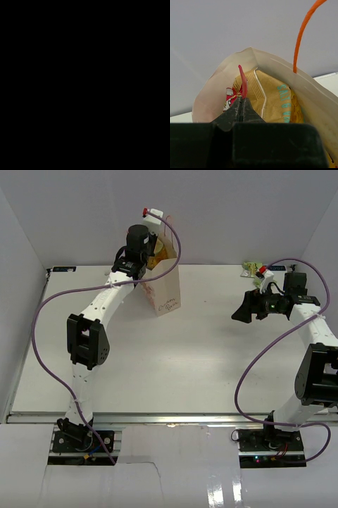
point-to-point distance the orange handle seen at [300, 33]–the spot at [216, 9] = 7 inches
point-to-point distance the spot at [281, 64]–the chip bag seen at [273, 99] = 2 inches
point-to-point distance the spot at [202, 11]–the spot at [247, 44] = 4 inches
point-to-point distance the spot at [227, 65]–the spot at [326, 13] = 9 inches
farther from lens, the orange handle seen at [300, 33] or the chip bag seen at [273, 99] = The orange handle
